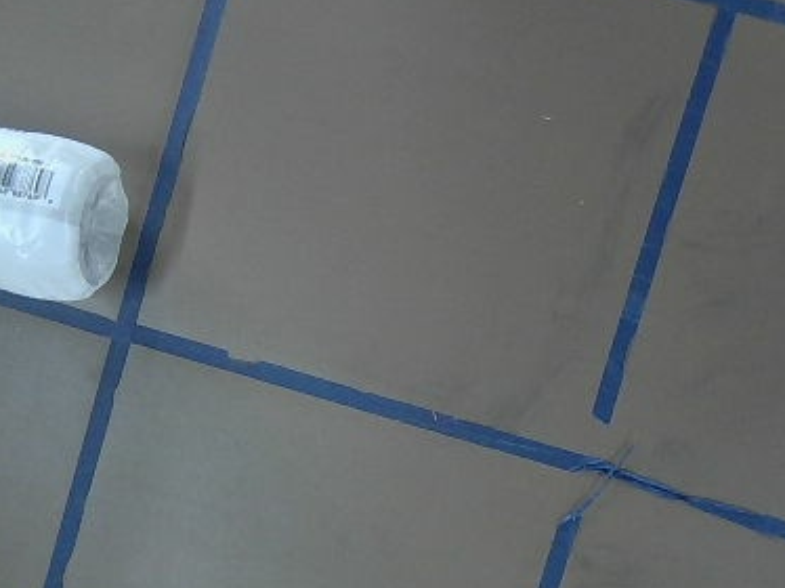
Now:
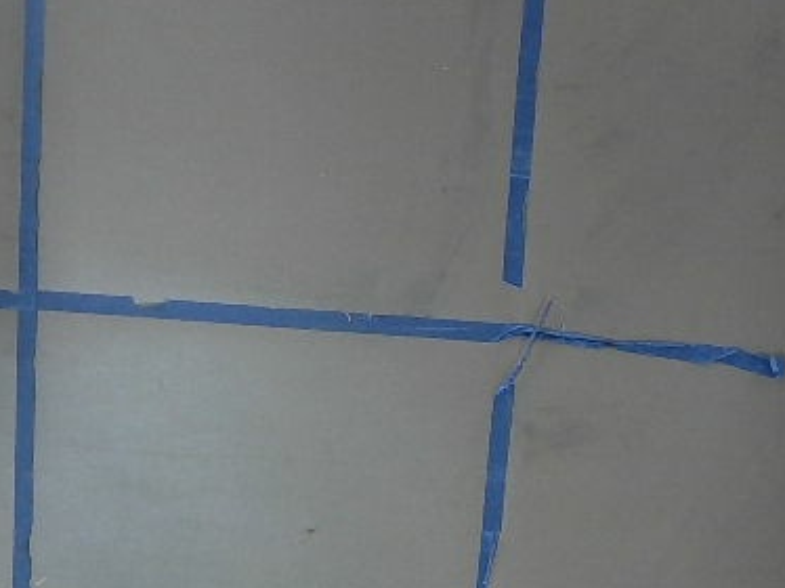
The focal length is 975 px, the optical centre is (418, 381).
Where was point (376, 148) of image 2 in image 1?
[498, 261]
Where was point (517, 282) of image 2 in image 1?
[605, 418]
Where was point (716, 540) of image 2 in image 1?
out of view
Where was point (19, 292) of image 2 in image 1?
[118, 323]
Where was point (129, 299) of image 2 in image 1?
[223, 352]
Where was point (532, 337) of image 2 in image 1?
[608, 474]
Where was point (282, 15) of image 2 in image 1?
[436, 118]
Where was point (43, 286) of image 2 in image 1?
[142, 321]
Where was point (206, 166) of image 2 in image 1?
[330, 243]
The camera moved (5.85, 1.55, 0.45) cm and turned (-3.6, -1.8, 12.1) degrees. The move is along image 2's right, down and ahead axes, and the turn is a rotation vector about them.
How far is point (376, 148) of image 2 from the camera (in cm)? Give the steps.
Same point in image 1: (498, 261)
Lens distortion: small
Without the rotation = (498, 261) rotated by (3.6, 1.8, -12.1) degrees = (496, 181)
Shift in x = 496 - 376 = 120 px
Pixels from centre = 496 - 418 = 78 px
Depth = (focal length * move right - pixels from centre * move ahead) / shift = (975 * 5.85 - 78 * 0.45) / 120 = (5703.75 - 35.1) / 120 = 5668.65 / 120 = 47.2 cm
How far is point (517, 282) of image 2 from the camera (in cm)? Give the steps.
Same point in image 1: (605, 418)
Lens distortion: small
Without the rotation = (605, 418) rotated by (3.6, 1.8, -12.1) degrees = (634, 314)
Shift in x = 634 - 517 = 117 px
Pixels from centre = 634 - 418 = 216 px
Depth = (focal length * move right - pixels from centre * move ahead) / shift = (975 * 5.85 - 216 * 0.45) / 117 = (5703.75 - 97.2) / 117 = 5606.55 / 117 = 47.9 cm
